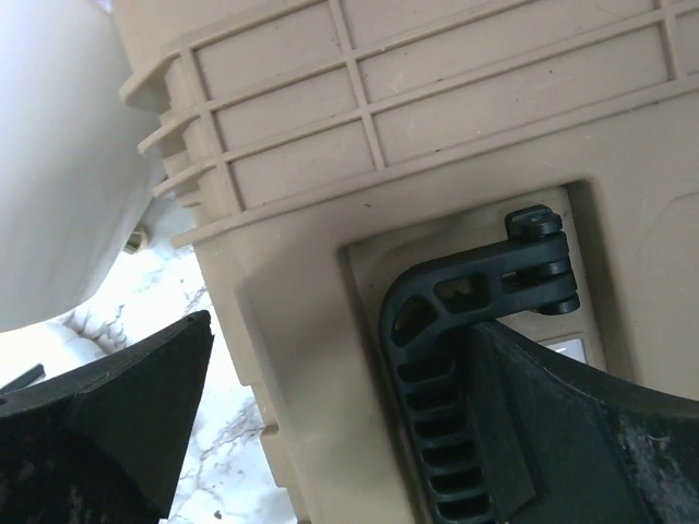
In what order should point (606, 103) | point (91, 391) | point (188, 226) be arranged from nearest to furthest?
point (91, 391) < point (606, 103) < point (188, 226)

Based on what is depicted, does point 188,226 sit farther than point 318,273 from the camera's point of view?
Yes

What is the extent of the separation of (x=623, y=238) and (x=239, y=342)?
11.9 cm

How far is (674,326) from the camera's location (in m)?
0.120

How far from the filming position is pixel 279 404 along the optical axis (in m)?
0.136

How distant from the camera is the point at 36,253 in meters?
0.206

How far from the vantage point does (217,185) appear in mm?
124

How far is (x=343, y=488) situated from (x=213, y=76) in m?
0.131

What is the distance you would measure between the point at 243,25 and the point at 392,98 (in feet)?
0.143

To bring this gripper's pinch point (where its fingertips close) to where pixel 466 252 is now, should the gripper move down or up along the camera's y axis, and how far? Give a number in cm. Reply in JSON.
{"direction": "up", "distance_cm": 2.3}

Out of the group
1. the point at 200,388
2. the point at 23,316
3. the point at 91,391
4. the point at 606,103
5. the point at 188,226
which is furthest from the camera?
the point at 188,226

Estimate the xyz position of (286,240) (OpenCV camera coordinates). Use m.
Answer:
(-0.019, -0.007, 0.126)

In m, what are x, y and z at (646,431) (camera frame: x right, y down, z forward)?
(0.039, 0.022, 0.056)

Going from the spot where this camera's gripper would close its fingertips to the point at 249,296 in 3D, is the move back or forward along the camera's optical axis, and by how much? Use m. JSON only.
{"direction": "back", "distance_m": 0.019}

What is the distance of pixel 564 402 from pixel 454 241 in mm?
64

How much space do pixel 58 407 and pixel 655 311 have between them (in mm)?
144

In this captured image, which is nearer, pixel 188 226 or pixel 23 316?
pixel 23 316

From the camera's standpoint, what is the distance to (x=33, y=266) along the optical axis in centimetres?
20.8

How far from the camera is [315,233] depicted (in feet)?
0.407

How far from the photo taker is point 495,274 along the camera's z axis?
11.6cm

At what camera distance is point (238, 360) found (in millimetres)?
144

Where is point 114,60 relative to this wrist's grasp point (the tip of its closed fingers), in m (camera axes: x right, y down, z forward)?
(-0.091, -0.103, 0.023)

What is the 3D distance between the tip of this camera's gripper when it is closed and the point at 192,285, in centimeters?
26.0

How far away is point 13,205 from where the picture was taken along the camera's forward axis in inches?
7.14

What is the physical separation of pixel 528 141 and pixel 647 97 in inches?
1.24

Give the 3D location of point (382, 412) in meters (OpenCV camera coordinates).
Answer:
(0.009, 0.046, 0.134)

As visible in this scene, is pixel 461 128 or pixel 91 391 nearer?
pixel 91 391
